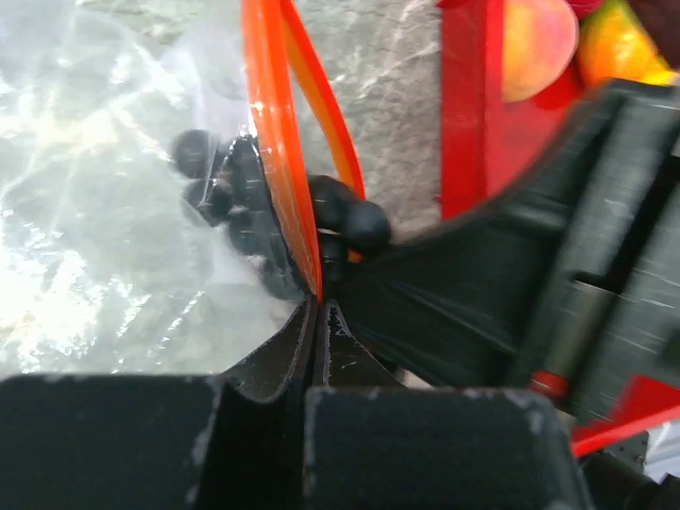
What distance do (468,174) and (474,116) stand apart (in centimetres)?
4.0

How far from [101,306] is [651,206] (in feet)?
0.937

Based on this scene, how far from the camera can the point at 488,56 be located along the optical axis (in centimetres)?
25.8

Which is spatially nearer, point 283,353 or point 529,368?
point 283,353

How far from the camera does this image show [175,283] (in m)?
0.280

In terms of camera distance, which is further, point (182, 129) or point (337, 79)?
point (337, 79)

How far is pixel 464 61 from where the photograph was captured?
29.5cm

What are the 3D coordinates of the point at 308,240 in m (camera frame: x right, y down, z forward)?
(-0.010, -0.006, 0.140)

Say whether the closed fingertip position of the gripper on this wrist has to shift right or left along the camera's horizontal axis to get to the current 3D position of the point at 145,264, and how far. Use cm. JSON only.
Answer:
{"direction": "left", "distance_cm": 12.1}

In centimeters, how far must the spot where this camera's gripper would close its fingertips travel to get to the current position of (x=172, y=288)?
16.9

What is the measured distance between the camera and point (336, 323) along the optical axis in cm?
11.5

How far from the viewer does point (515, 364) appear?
0.119m

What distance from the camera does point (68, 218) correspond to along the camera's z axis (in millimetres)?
252

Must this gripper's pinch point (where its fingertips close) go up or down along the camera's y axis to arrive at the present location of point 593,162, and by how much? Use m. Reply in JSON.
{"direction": "up", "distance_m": 0.042}

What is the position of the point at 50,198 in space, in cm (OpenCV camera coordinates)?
(-17.3, -3.6, 24.7)

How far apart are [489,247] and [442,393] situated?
10.0cm

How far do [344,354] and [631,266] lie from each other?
0.076 m

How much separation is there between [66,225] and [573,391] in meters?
0.275

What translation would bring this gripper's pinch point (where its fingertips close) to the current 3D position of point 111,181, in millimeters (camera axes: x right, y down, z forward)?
(-136, -65, 108)

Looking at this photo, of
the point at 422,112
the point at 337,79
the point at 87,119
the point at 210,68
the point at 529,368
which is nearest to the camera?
the point at 529,368

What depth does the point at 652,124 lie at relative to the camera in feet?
0.310

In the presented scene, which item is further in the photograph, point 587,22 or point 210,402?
point 587,22

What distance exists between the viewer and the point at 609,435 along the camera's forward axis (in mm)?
360

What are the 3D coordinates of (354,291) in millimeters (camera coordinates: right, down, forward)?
(6, 12, 149)

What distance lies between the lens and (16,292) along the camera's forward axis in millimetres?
247

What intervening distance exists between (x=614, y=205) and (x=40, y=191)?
28.5 centimetres

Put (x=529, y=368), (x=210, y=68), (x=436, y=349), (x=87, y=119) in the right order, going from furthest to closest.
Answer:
(x=210, y=68)
(x=87, y=119)
(x=436, y=349)
(x=529, y=368)
